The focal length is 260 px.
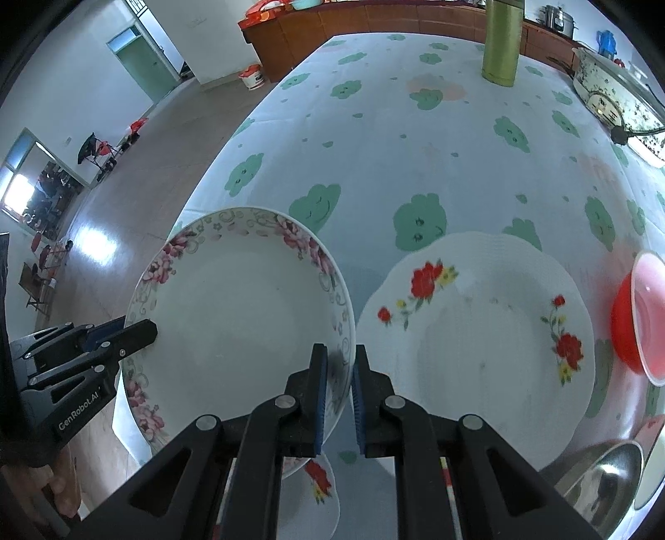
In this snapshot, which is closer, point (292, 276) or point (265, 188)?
point (292, 276)

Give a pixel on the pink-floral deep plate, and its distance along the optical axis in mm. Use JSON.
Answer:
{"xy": [241, 315], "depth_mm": 156}

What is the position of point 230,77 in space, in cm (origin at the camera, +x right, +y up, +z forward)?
(-139.0, 277.5, 233.6)

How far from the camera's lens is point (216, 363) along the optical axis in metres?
0.151

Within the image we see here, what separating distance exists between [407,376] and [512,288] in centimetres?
9.9

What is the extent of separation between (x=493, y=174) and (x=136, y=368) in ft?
1.145

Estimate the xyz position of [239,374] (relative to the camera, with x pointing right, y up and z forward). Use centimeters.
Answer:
(-6.0, -5.5, 14.6)

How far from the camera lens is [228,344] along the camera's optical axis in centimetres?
15.3

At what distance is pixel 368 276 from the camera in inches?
7.65

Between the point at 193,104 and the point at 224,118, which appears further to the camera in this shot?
the point at 193,104

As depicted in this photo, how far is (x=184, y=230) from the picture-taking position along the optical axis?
0.529 ft

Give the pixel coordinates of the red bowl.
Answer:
[639, 315]

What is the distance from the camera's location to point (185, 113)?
239.0 centimetres

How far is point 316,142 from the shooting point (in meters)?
0.262

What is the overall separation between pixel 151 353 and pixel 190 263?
0.076 metres

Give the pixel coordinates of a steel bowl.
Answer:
[602, 477]

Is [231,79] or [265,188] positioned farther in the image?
[231,79]

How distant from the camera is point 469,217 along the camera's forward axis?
19.0cm

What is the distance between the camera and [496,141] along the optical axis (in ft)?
0.689

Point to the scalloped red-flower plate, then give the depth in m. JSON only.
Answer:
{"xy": [474, 332], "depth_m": 0.161}

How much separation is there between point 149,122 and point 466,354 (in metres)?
5.333
